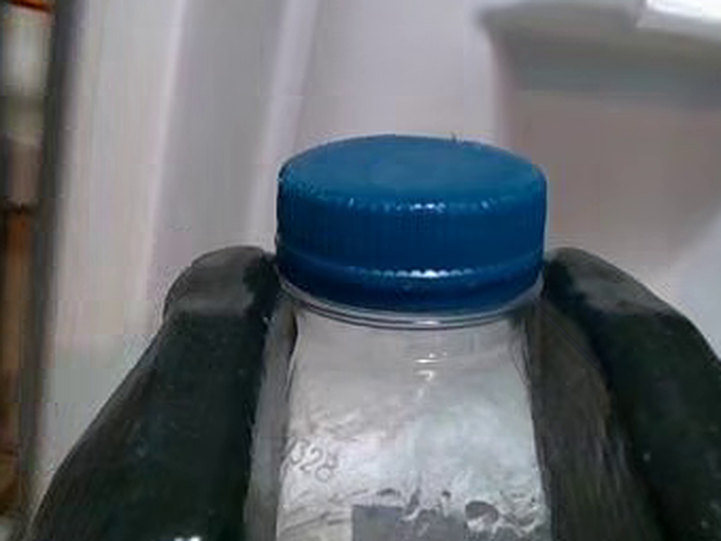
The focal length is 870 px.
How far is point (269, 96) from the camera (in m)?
0.333
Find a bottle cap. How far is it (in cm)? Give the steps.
Location: (411, 222)
Opposite edges: (277, 216), (545, 233)
Apparent size = sqrt((545 - 277)^2 + (233 - 216)^2) = 269 px
True size ≈ 2.7 cm
Depth = focal length * true size / apparent size = 870 * 2.7 / 269 = 8.7 cm
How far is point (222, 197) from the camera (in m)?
0.333
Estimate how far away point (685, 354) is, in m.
0.071
